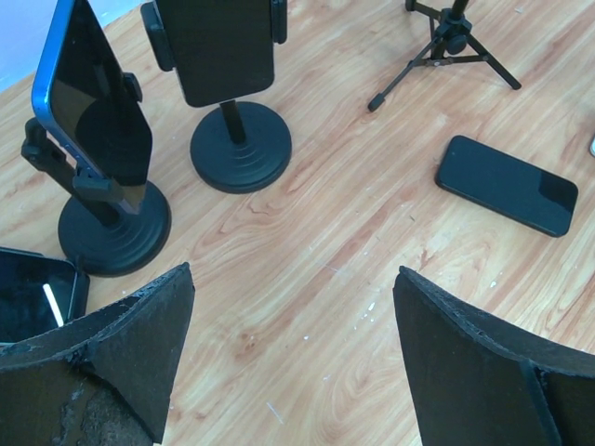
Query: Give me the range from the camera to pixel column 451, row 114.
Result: about 481 mm
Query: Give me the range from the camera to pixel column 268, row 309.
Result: about 389 mm
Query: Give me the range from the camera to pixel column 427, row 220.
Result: about 427 mm
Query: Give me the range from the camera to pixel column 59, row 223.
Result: about 404 mm
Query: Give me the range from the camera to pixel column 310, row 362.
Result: about 371 mm
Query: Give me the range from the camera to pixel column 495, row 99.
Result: about 491 mm
